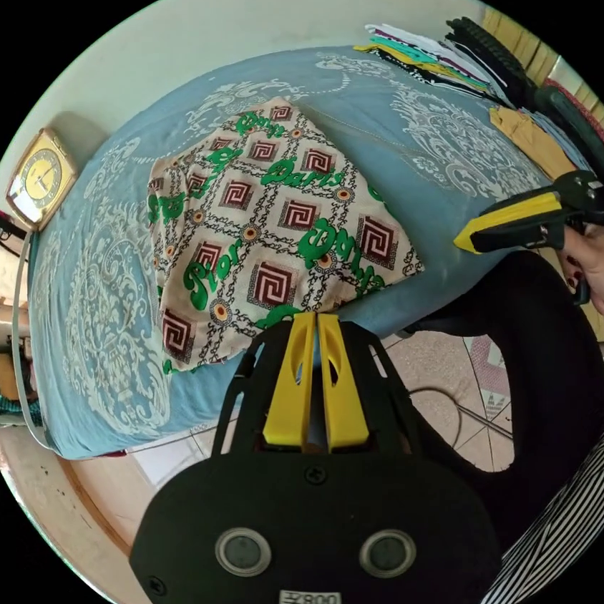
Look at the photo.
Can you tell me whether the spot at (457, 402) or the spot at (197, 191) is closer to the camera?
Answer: the spot at (197, 191)
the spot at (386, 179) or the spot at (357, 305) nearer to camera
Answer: the spot at (357, 305)
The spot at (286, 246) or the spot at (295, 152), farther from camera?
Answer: the spot at (295, 152)
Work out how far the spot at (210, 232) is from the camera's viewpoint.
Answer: about 27.8 cm
